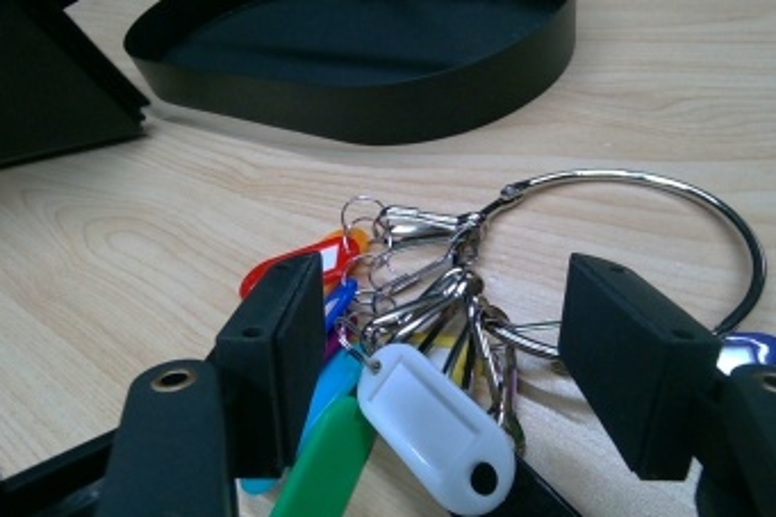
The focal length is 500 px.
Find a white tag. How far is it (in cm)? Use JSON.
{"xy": [442, 436], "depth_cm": 11.1}
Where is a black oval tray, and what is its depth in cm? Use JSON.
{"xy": [356, 71], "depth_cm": 27.8}
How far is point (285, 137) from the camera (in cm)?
24.9
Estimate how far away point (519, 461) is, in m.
0.112
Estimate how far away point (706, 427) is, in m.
0.069
